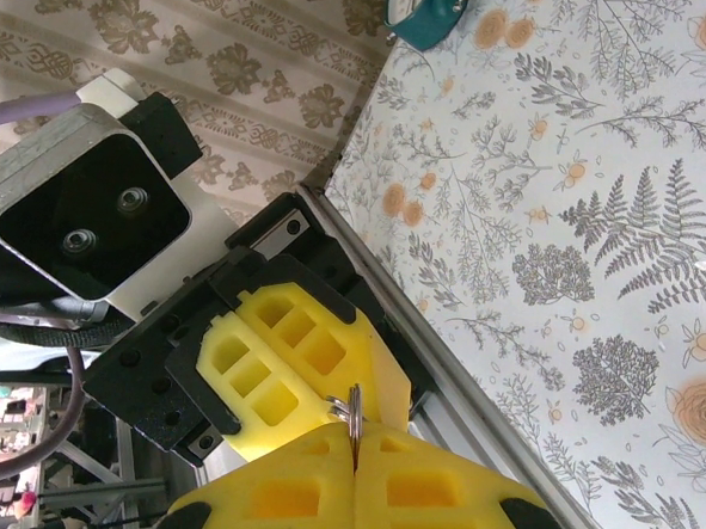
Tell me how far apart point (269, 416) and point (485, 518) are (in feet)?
0.247

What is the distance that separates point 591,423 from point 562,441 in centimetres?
2.8

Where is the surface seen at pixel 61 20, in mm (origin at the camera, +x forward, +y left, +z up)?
(504, 319, 267)

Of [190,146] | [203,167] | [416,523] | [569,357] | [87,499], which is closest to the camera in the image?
[416,523]

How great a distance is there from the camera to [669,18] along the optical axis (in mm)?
337

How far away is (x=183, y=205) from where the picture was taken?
14.1 centimetres

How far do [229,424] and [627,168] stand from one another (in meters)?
0.342

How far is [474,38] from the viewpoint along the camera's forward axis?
487 millimetres

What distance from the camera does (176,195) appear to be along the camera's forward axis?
0.450 ft

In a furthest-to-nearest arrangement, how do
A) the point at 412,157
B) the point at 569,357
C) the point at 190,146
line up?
the point at 412,157 → the point at 569,357 → the point at 190,146

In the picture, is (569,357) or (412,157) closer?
(569,357)

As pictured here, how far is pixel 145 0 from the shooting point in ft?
1.726

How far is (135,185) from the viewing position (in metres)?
0.127

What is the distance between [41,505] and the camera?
2.840m

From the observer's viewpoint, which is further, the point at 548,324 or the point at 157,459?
the point at 157,459

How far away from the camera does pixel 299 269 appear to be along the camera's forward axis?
0.489ft

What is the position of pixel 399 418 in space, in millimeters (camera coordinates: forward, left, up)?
(125, -13, -41)

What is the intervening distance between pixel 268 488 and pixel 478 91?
0.475 meters

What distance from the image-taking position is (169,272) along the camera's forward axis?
0.175 meters

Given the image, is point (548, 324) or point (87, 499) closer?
point (548, 324)

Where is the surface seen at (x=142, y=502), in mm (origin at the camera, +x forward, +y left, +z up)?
(3158, 1450, -1639)

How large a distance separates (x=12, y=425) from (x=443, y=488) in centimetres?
420.2

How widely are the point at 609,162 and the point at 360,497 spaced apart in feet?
1.202
